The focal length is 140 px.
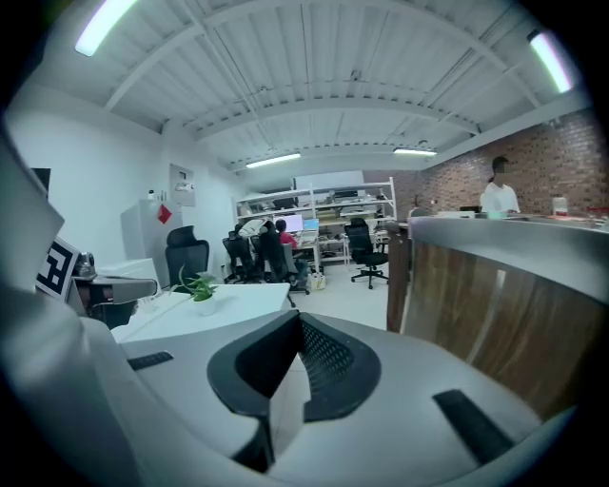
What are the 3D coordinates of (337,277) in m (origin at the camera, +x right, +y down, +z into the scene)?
(0.706, 0.692, 2.627)

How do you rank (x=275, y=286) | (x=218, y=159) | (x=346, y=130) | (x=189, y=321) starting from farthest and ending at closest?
1. (x=218, y=159)
2. (x=346, y=130)
3. (x=275, y=286)
4. (x=189, y=321)

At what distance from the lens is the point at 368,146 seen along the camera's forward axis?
2.964 m

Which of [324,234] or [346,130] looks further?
[324,234]

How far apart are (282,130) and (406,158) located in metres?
3.544

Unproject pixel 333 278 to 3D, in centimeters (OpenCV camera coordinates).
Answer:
(62.5, 70.1, 259.7)

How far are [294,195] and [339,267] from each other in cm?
206.9

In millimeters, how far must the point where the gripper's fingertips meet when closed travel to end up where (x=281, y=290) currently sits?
715

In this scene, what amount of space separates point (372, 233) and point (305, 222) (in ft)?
4.714

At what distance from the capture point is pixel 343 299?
188.0 cm

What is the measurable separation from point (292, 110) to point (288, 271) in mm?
2267

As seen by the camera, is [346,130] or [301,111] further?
[346,130]

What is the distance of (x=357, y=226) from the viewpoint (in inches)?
96.72

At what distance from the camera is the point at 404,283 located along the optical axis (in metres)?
0.585

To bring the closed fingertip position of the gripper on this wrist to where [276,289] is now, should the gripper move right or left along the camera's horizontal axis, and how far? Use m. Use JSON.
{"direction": "left", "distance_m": 0.128}

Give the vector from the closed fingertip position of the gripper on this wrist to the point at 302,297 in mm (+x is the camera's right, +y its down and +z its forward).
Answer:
(38, 799, 1972)

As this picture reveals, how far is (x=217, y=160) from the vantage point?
2.765 meters

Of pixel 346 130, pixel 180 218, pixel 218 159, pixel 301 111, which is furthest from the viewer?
pixel 218 159

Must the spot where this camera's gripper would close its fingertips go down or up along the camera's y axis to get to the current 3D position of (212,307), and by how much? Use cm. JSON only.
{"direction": "down", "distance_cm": 25.3}

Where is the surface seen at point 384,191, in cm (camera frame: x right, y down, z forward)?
(290.1, -168.4, 435.3)

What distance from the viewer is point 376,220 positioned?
9.838 ft

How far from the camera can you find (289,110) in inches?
64.49

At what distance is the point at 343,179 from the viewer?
14.135 feet

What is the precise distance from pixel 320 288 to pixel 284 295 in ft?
5.288

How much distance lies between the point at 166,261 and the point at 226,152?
2.814 meters

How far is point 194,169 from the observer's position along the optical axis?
1.855m

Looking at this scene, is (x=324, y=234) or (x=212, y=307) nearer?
(x=212, y=307)
